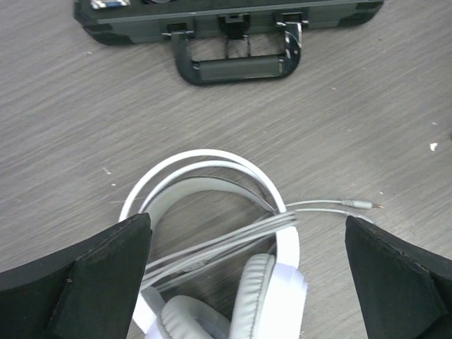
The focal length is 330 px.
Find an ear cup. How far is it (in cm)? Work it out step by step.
Position in the image: (258, 268)
Opposite edges: (235, 303), (261, 310)
Size in pixels = √((261 - 235)² + (310 - 303)²) = 27 px
Real size ≈ 2.1 cm
Distance from the camera = focal length · real size / size in pixels = 330 · 2.1 / 27 = 25.7 cm
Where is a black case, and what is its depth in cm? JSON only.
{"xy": [192, 17], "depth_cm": 34.2}
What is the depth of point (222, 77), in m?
0.366
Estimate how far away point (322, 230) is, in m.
0.360
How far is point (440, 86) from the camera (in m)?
0.386
